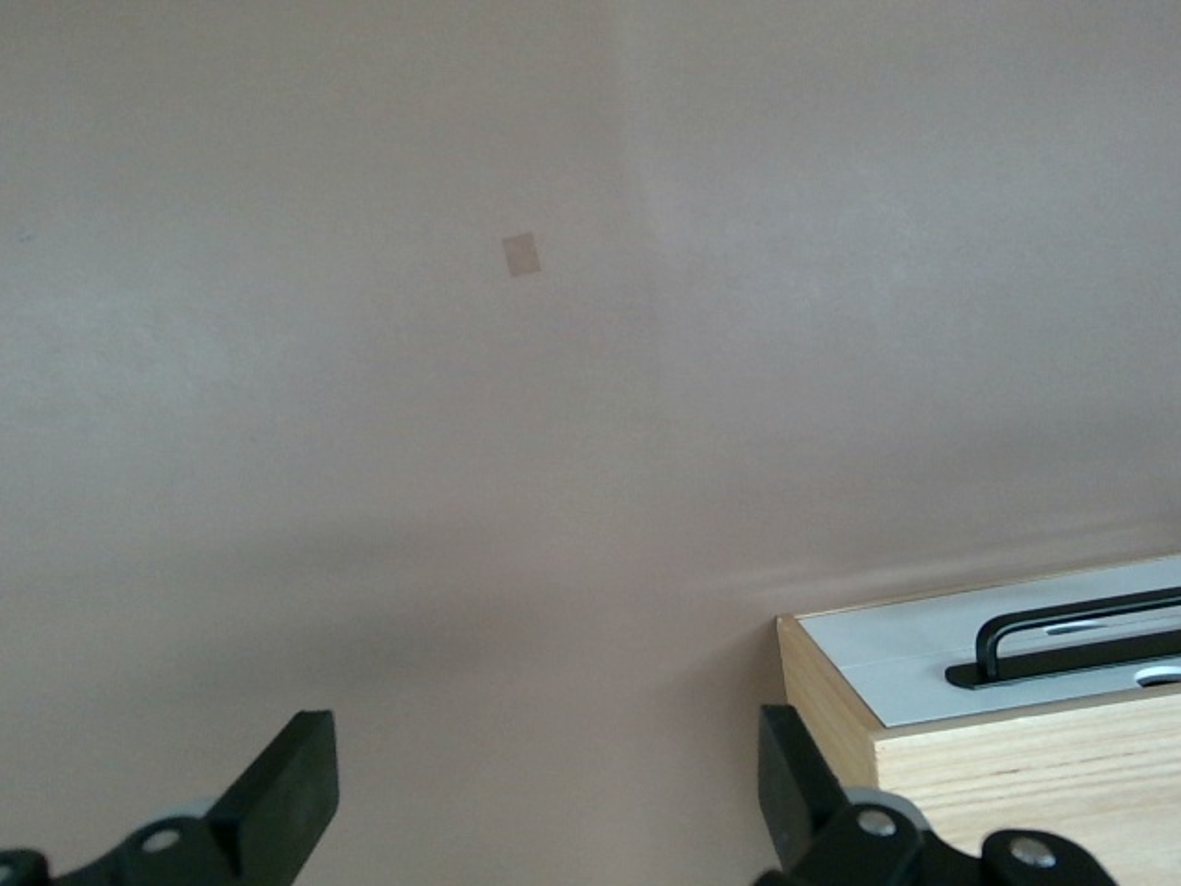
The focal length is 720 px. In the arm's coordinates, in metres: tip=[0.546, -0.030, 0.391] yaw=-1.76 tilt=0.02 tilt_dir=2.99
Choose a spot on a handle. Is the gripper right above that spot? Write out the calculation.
Handle: pixel (986, 672)
Spot straight below the gripper: (583, 473)
Gap right in the picture ≈ 0.236 m
Gap up in the picture ≈ -0.097 m
Picture right, in the arm's axes = (cos(yaw), sin(yaw)) = (cos(-1.76), sin(-1.76)) = (-0.188, -0.982)
Picture up, in the arm's axes = (-sin(yaw), cos(yaw)) = (0.982, -0.188)
Move = gap right * picture right + gap up * picture up = 0.236 * (-0.188, -0.982) + (-0.097) * (0.982, -0.188) = (-0.140, -0.214) m
Goal = tip + move = (0.546, -0.030) + (-0.140, -0.214) = (0.406, -0.244) m
Length of the move = sqrt((-0.140)^2 + (-0.214)^2) = 0.256 m
Lined up (within 0.02 m)? 0.256 >= 0.02, so no
